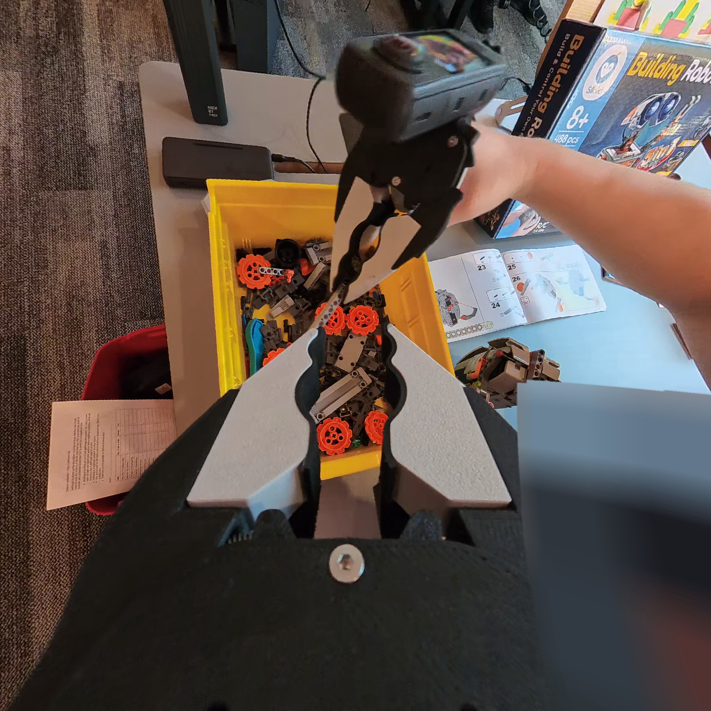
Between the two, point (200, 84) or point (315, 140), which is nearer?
point (200, 84)

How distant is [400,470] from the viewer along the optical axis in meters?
0.07

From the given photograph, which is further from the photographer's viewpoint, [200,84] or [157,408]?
[157,408]

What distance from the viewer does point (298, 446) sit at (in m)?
0.07

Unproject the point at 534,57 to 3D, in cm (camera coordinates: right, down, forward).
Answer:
(113.0, -188.4, 188.7)

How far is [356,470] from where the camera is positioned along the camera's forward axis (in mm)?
302

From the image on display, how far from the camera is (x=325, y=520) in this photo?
330 mm

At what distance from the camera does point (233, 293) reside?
1.050 feet

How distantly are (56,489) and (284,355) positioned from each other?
82.2cm

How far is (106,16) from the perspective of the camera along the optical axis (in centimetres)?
121.9

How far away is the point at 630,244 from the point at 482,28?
251.5 centimetres

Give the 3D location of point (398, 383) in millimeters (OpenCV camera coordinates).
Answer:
(14, 9, 98)

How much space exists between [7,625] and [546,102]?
149.9 centimetres

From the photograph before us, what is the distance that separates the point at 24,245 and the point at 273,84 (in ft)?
3.44

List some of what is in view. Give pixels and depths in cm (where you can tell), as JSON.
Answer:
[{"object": "open instruction booklet", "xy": [519, 292], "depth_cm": 47.2}, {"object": "partly built grey model", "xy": [508, 365], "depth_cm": 30.4}, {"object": "beam", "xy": [330, 307], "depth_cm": 28.7}, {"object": "yellow bin", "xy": [225, 269]}, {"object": "red bin", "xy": [125, 366], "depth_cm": 81.3}, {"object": "toy box", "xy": [623, 108], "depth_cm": 36.0}]

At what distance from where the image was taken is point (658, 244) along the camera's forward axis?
0.825 ft

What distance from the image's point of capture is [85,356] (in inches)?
36.10

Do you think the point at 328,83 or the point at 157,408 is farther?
the point at 157,408
